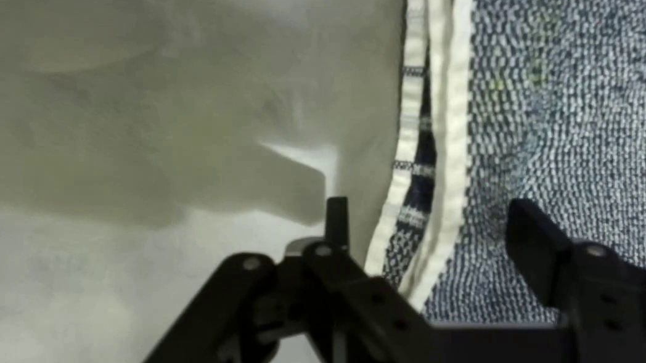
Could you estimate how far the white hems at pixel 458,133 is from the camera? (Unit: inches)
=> It's roughly 5.8 inches from the lens.
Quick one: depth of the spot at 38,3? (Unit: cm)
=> Roughly 11.9 centimeters.
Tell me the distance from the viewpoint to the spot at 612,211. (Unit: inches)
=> Somewhere near 7.4 inches.
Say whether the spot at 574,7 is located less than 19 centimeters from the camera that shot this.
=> Yes
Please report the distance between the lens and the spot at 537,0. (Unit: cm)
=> About 14.6 centimeters from the camera.
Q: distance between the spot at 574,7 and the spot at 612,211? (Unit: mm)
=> Close to 91 millimeters.
